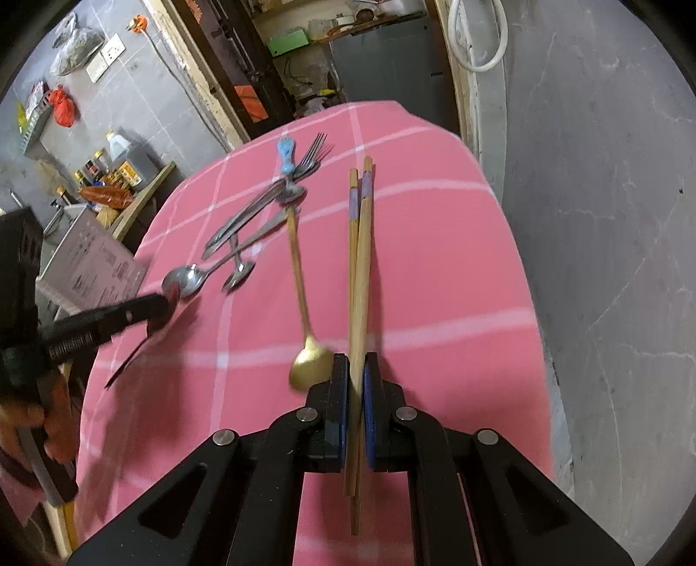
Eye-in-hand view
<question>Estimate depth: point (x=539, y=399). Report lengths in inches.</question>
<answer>3.5 in</answer>
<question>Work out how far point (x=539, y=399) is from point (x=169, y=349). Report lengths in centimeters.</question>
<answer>24.9 cm</answer>
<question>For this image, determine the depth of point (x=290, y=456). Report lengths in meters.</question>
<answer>0.061 m</answer>
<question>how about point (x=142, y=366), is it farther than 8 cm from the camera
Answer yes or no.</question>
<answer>yes</answer>
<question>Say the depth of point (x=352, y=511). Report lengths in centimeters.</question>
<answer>8.6 cm</answer>
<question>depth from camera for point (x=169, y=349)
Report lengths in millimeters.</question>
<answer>182 mm</answer>
